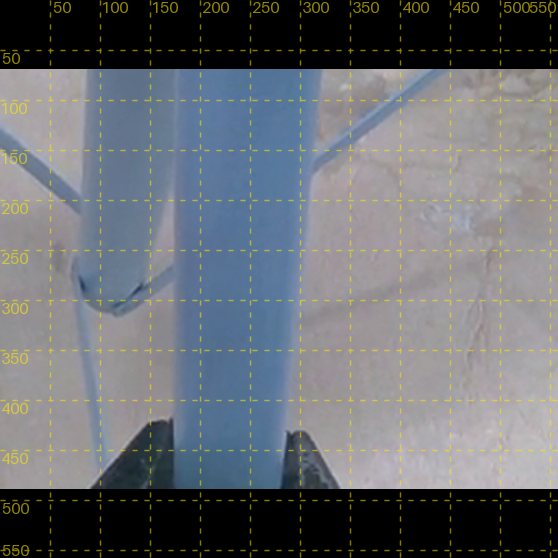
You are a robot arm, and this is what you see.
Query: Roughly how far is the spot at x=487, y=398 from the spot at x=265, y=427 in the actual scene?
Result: 23.9cm.
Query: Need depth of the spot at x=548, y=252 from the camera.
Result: 35.2cm.
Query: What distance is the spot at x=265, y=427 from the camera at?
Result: 10.4cm.
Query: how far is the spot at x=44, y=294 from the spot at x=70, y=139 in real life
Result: 5.6cm.
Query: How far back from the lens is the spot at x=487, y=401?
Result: 33.0cm.
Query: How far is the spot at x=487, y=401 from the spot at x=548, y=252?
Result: 6.3cm.
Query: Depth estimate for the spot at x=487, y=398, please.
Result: 33.0cm.
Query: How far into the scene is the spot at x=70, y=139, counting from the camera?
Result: 32.3cm.
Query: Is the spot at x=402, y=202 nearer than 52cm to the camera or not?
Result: Yes.
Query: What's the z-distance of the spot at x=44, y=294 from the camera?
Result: 30.7cm.
